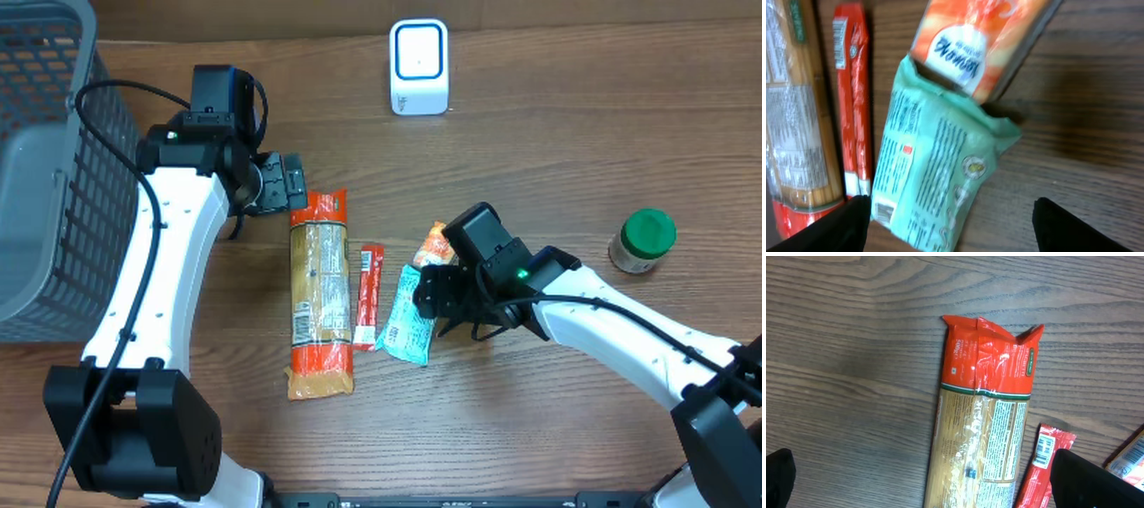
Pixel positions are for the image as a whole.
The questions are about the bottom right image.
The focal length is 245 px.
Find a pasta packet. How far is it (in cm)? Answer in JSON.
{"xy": [986, 427], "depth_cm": 21.4}
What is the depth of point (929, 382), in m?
0.247
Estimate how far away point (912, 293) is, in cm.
23.7
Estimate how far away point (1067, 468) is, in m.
0.076
